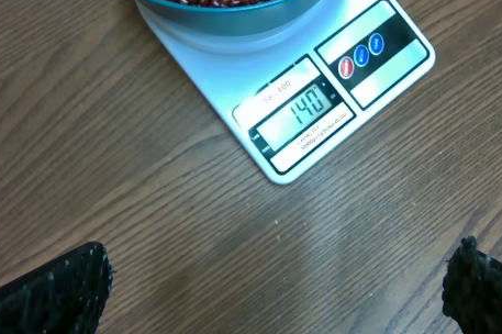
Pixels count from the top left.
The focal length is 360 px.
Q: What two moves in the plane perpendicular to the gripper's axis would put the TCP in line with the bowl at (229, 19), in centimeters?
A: Left 2.8 cm, then up 4.7 cm.
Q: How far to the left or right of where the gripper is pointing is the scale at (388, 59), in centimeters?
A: Right 7.4 cm.
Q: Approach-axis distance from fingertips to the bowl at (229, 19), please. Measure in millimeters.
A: Approx. 117 mm.
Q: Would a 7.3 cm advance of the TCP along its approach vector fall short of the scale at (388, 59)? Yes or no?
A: Yes.
